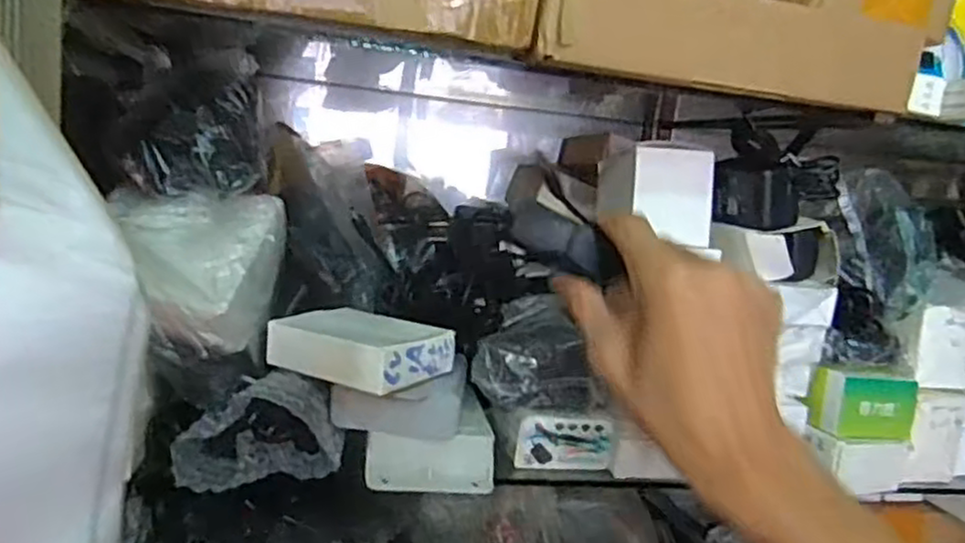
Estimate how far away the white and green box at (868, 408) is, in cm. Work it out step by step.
Edges: (805, 399), (915, 411)
True size: about 8.2 cm
Size in the image = sqrt((915 - 805)^2 + (411 - 399)^2) = 111 px
Focal length: about 730 px
Distance from the camera = focal length * true size / size in the image = 730 * 8.2 / 111 = 53.9 cm
